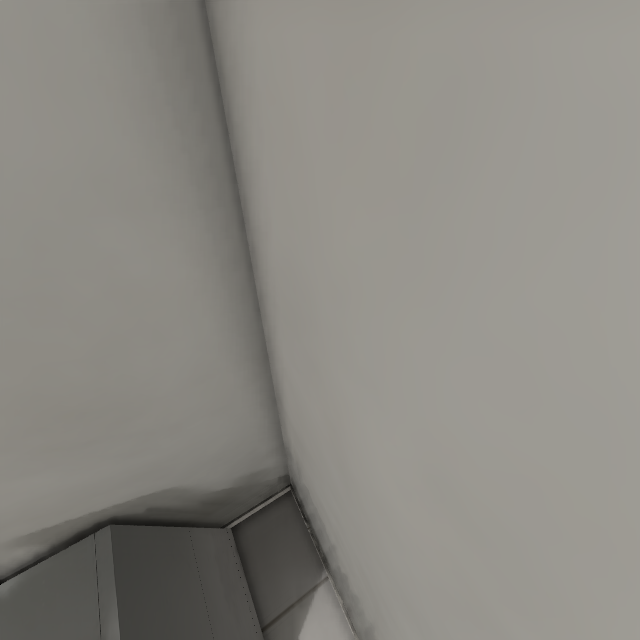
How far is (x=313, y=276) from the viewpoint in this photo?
9.5 centimetres

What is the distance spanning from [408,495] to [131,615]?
18.12 inches

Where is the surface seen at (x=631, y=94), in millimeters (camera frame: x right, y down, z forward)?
(26, -19, 22)

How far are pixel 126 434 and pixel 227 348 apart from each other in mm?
127

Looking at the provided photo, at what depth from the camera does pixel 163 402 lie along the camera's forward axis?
0.240 m

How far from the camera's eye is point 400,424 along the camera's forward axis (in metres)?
0.078

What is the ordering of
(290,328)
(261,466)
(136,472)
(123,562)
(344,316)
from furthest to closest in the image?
1. (261,466)
2. (123,562)
3. (136,472)
4. (290,328)
5. (344,316)

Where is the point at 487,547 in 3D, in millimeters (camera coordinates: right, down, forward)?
(39, 53, 63)

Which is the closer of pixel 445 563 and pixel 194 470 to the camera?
pixel 445 563

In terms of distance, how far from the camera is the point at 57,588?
318mm

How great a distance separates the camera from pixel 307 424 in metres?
0.218

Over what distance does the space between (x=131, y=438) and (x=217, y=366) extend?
11.2 cm

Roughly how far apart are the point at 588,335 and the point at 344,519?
10.20 inches

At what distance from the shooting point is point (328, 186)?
0.217 feet

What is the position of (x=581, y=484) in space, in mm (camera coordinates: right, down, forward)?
(37, 23, 38)

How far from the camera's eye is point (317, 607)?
34.48 inches

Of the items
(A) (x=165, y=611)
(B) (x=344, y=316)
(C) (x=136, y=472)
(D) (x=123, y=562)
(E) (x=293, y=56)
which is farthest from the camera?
(A) (x=165, y=611)

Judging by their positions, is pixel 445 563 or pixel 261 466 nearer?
pixel 445 563

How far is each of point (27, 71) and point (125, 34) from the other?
3.2 cm

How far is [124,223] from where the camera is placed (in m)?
0.125

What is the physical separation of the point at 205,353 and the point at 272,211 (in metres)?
0.154

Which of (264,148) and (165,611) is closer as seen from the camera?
(264,148)

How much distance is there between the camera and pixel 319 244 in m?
0.082
